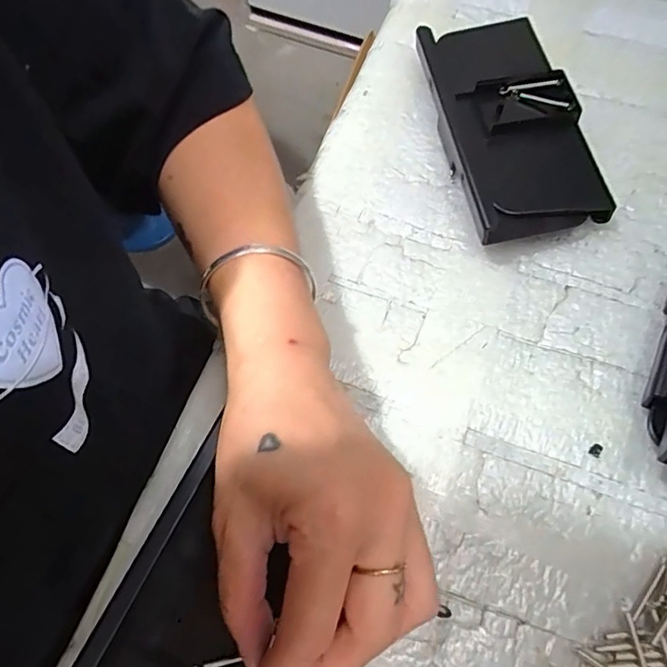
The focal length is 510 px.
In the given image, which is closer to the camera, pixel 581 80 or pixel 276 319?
pixel 276 319

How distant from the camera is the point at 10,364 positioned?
0.557 ft

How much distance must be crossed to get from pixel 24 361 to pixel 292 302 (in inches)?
4.28

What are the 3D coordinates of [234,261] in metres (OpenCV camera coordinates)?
(-0.045, -0.033, 0.235)

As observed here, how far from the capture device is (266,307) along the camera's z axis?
22.9 cm

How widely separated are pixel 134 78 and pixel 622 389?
0.950 feet

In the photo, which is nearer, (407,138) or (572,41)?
(407,138)

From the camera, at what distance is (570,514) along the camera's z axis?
254 mm

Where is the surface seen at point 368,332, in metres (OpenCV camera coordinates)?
(0.020, 0.000, 0.292)

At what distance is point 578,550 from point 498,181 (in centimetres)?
21.6

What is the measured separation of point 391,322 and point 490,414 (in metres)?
0.07

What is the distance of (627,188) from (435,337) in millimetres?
167

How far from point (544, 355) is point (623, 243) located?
0.315 feet

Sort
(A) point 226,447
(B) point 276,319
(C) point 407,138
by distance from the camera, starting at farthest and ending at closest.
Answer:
(C) point 407,138 > (B) point 276,319 > (A) point 226,447

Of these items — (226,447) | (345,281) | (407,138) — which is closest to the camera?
(226,447)

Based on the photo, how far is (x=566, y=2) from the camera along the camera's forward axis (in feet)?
1.37

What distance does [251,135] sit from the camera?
0.912 feet

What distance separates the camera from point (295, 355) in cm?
21.6

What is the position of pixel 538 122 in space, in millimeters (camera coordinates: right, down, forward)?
(130, -134, 329)

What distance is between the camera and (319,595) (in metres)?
0.16

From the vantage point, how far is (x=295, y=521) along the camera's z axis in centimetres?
16.7

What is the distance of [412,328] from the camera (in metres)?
0.29

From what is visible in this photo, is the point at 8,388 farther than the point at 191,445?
No
